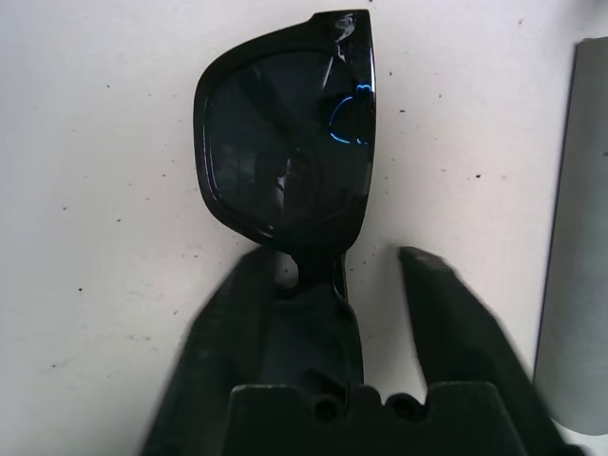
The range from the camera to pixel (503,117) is 12.3 centimeters.
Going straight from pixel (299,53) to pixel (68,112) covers 6.4 centimeters.
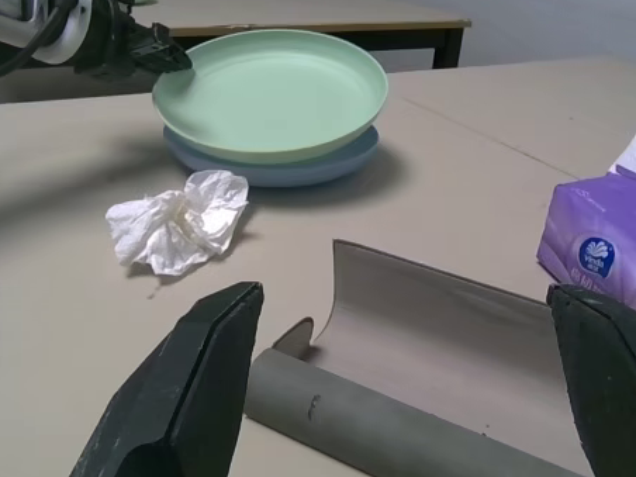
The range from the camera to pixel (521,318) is 25.3 centimeters.
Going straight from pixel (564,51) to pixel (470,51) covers 34.1 centimeters.
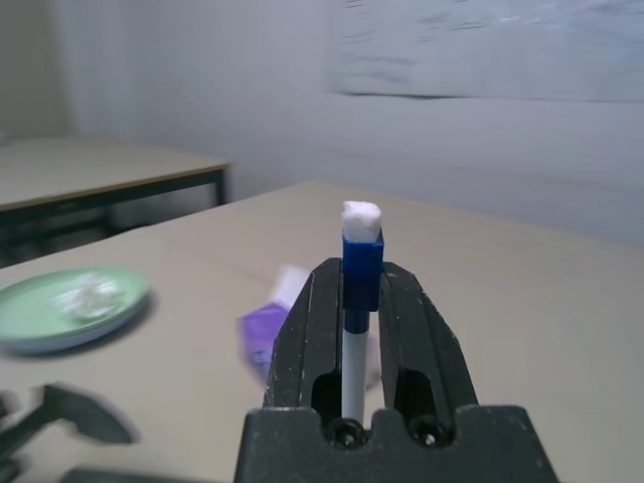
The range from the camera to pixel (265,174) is 195.6 centimeters.
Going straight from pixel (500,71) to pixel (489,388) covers 112.8 centimeters.
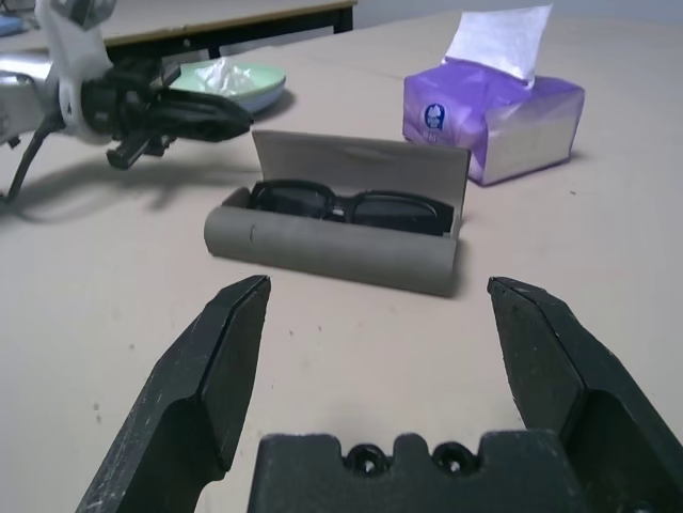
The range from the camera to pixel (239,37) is 122.1 centimeters.
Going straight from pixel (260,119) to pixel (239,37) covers 90.2 centimeters.
